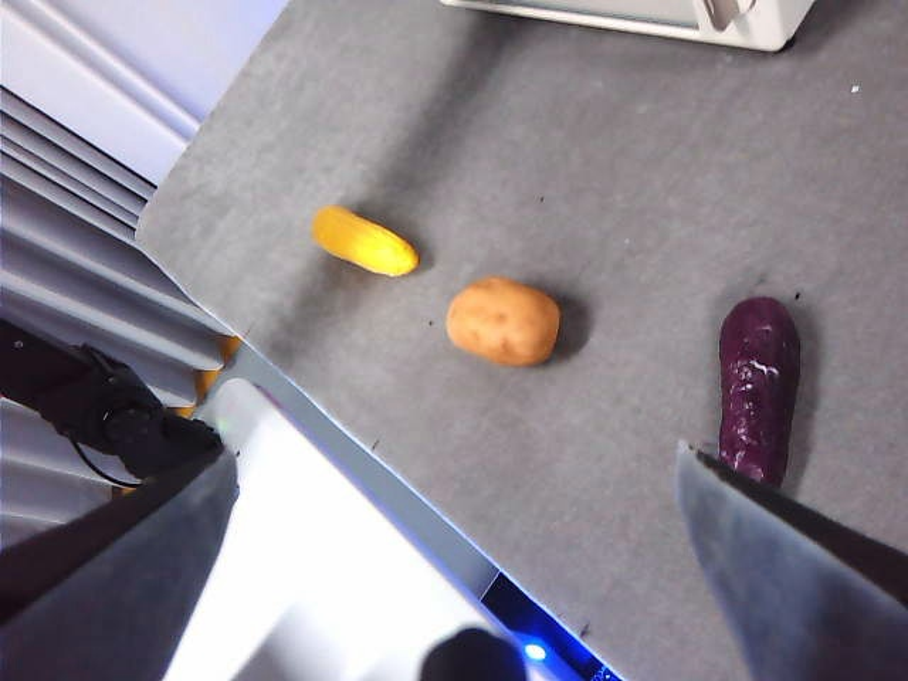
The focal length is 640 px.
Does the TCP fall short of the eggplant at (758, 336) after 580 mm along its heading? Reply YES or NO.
NO.
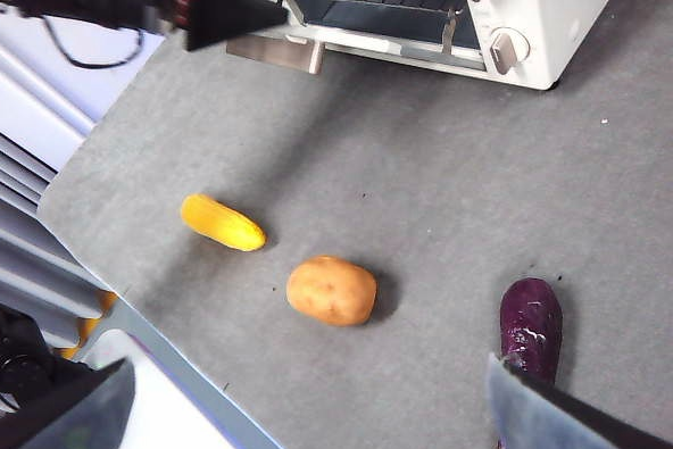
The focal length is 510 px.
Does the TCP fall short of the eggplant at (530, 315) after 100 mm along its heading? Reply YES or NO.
YES.
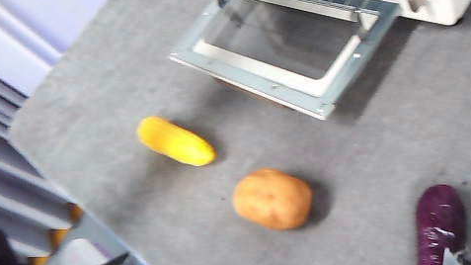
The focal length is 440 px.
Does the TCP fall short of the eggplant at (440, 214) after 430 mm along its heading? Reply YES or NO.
NO.
